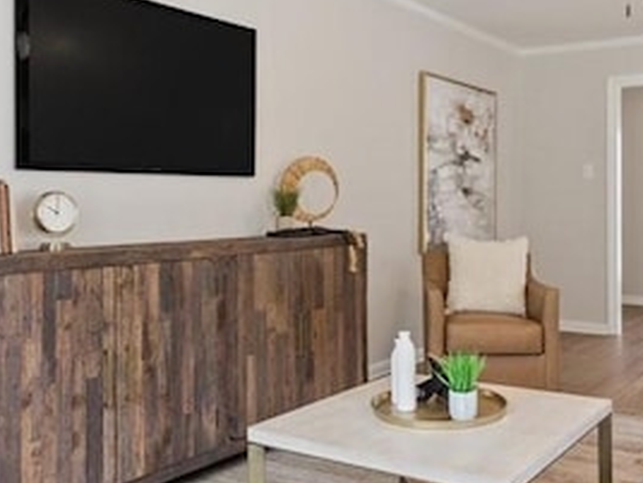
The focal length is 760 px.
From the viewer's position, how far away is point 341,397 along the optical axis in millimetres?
2564

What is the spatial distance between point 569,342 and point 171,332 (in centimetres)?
375

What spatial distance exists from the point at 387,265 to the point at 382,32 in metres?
1.46

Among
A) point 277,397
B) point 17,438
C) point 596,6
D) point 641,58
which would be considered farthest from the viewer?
point 641,58

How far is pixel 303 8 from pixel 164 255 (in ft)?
6.03

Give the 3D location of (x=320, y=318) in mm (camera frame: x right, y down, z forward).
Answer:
(6, 341, 3479)

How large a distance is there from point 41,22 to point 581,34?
4161 millimetres

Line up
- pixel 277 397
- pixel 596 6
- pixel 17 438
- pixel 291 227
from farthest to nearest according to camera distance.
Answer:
pixel 596 6 > pixel 291 227 > pixel 277 397 > pixel 17 438

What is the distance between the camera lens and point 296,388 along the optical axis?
336 cm

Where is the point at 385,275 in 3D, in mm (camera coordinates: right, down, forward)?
(411, 206, 4786)

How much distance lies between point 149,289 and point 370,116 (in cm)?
222

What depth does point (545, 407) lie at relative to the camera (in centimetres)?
235

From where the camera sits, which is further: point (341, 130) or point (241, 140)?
point (341, 130)

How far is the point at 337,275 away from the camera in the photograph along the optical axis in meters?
3.57

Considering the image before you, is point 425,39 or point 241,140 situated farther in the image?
point 425,39

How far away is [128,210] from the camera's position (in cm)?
322

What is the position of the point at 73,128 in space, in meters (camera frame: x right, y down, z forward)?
(-0.92, -0.43, 2.98)

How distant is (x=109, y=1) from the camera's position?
121 inches

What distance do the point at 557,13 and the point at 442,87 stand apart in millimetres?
935

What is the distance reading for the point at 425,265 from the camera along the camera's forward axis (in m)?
4.34

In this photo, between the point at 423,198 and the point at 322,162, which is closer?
the point at 322,162

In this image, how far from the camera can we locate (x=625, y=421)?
3655mm

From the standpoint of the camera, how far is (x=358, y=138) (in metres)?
4.50
